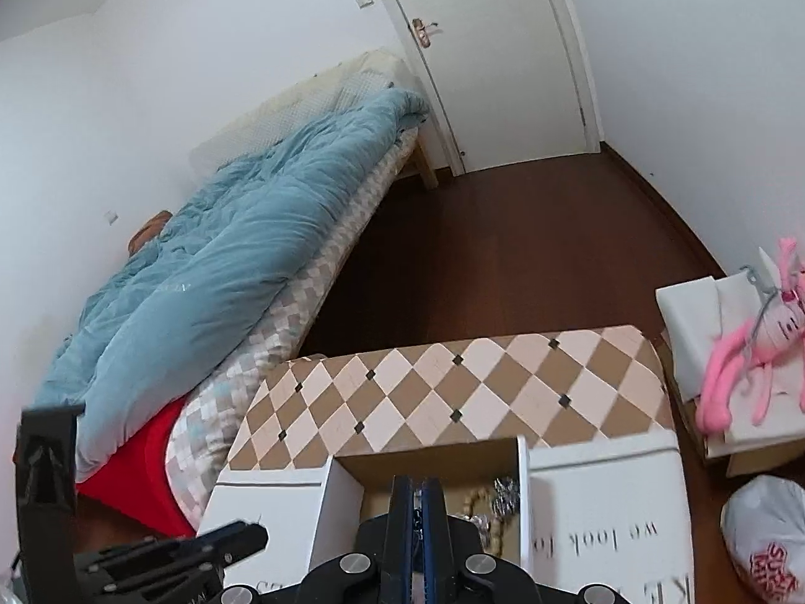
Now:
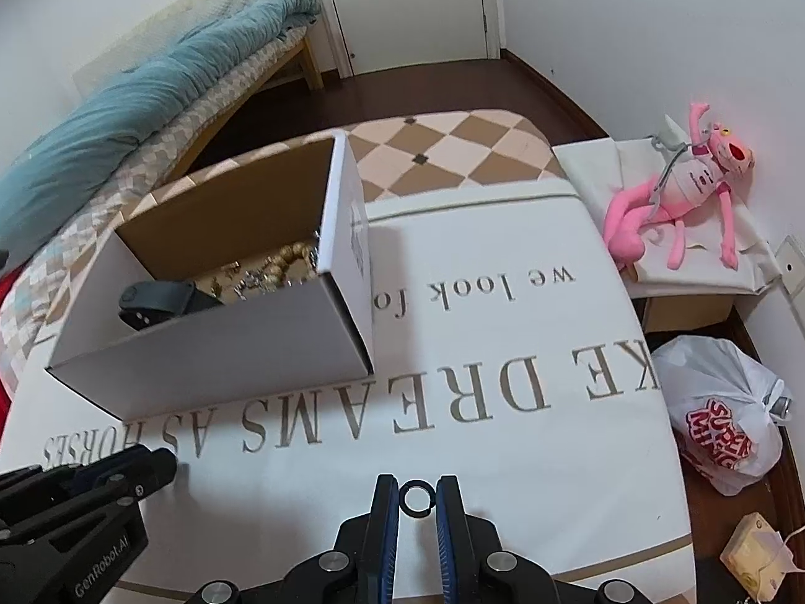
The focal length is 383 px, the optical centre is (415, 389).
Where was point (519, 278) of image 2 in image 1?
[623, 532]
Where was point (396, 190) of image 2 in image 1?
[548, 439]
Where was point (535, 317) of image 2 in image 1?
[627, 562]
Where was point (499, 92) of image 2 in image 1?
[604, 197]
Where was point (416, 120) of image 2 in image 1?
[559, 343]
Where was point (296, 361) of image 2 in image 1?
hidden
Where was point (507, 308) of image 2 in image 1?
[613, 557]
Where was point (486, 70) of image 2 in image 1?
[588, 168]
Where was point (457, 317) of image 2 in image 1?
[583, 562]
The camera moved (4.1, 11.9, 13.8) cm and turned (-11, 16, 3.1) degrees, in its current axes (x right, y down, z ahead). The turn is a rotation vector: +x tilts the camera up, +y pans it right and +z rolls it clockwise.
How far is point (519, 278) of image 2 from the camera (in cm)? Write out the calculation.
Match in image 1: (623, 532)
Lens distortion: too large to triangulate
Depth ≈ 20.3 cm
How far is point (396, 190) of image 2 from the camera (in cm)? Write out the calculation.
Match in image 1: (548, 439)
Lens distortion: too large to triangulate
Depth ≈ 25.6 cm
